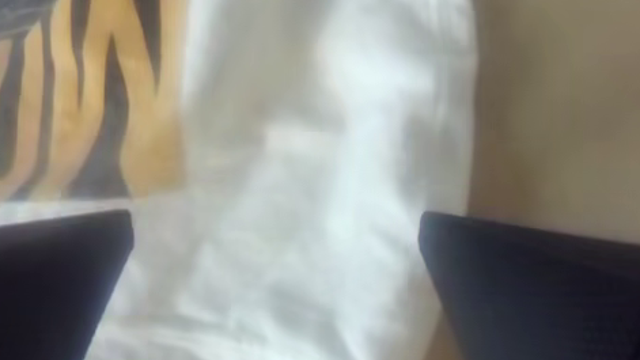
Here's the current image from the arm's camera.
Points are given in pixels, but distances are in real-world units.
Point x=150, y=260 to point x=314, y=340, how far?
6.9 cm

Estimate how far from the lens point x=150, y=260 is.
17.0 cm

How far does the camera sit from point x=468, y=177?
15.2 cm

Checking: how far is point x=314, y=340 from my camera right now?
15.2 cm

